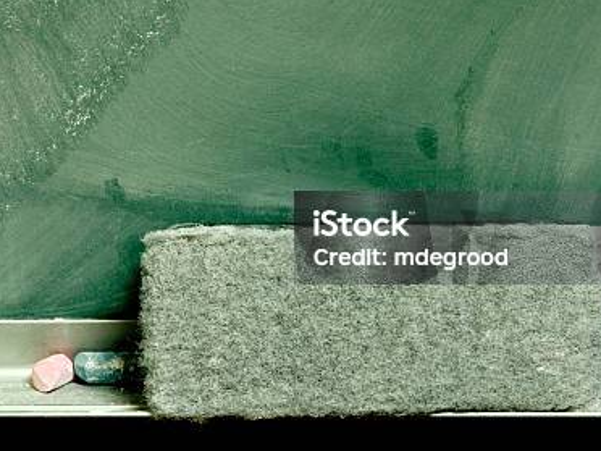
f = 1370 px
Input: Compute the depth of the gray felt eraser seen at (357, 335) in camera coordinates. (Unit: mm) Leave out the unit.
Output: 376
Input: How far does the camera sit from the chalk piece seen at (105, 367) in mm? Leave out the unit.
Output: 392
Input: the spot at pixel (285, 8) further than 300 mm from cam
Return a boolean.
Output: true
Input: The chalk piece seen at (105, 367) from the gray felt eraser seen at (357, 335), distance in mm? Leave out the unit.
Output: 73
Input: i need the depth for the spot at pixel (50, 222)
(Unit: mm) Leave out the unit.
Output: 390
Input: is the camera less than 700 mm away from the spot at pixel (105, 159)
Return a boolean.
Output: true
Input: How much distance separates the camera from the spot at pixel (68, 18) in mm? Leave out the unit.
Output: 381
